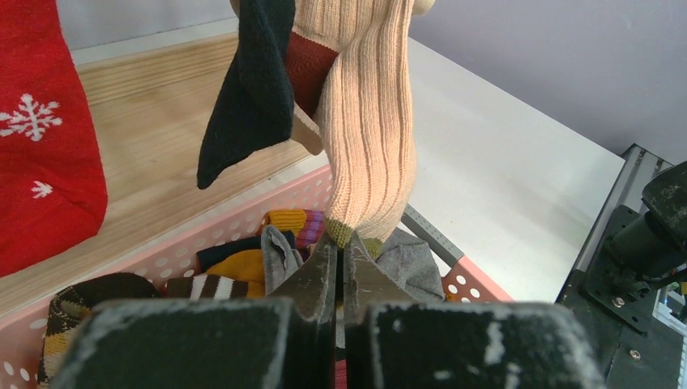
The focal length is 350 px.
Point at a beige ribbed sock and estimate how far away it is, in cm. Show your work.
Pixel: (364, 117)
Edge pixels: (321, 129), (412, 128)
Size in pixels = √((412 - 321)² + (129 - 128)²) = 91 px
Real size ≈ 4.1 cm
Distance from the camera = focal length × real size / size in pixels = 350 × 4.1 / 91 = 15.8 cm
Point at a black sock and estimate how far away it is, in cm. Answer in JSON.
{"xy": [251, 119], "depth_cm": 15.8}
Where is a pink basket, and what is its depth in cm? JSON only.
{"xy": [165, 262], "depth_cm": 25.5}
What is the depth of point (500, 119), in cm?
60.2
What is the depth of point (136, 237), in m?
0.317
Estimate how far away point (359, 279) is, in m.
0.089
